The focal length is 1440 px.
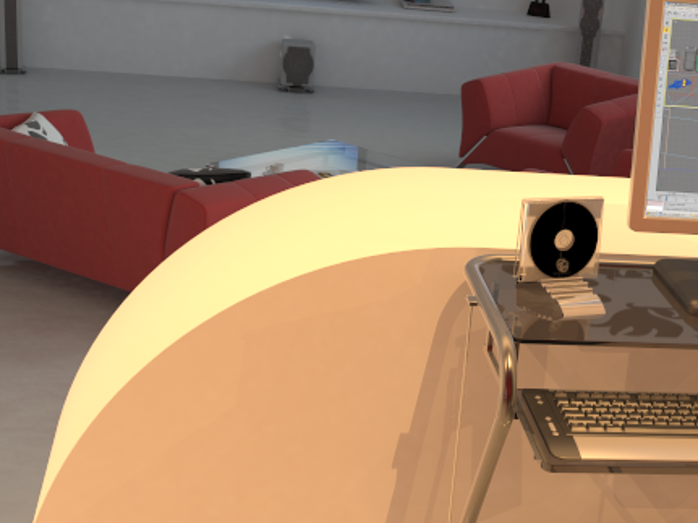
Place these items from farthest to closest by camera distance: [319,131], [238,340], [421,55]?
[421,55]
[319,131]
[238,340]

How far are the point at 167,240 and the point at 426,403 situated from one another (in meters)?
4.11

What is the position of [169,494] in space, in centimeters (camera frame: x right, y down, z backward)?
(-30, 39, -239)

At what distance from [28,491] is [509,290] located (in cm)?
335

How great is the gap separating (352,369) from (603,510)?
0.52 meters

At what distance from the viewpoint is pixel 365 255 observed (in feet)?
7.53

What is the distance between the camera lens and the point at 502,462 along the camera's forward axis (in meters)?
2.42

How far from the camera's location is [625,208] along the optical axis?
8.49ft

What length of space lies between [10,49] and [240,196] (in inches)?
232

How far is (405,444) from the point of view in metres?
2.39

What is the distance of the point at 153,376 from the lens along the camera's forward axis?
2.32 m

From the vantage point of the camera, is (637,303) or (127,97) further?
(127,97)

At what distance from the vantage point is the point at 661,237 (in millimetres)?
2426

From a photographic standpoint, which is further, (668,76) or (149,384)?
(149,384)

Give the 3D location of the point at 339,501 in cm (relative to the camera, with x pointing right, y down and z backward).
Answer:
(-2, 41, -242)

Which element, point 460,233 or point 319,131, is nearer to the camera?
point 460,233

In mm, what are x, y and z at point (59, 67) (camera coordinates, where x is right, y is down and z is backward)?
(-2324, -1554, -12047)

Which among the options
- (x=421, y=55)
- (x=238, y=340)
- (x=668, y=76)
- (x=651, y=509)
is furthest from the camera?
(x=421, y=55)

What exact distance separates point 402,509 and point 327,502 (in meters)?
0.13

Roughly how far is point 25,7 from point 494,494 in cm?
1013

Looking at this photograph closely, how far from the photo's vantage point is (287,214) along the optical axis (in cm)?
261

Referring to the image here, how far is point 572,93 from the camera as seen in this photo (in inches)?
380

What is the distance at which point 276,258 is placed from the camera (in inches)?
94.8
